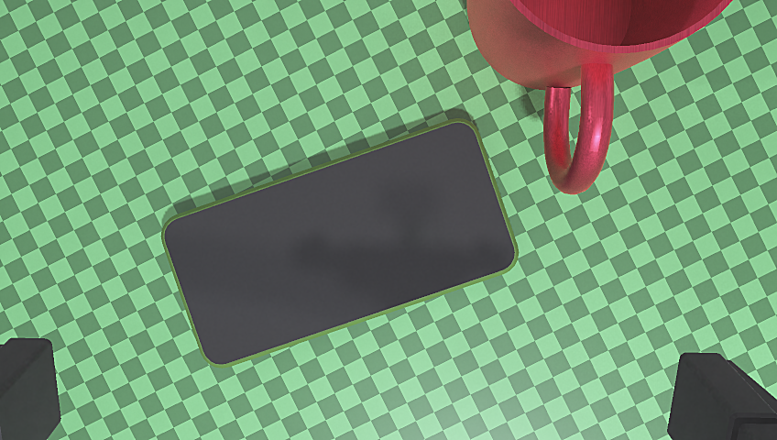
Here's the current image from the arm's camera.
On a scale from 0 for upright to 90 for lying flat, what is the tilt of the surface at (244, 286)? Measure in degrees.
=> ~90 degrees
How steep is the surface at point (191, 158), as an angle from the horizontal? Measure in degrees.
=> ~0 degrees
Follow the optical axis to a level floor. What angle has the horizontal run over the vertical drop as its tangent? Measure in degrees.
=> ~2 degrees
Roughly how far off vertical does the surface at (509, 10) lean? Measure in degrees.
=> ~0 degrees
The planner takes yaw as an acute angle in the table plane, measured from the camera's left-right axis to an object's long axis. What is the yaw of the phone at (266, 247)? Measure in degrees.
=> ~19 degrees
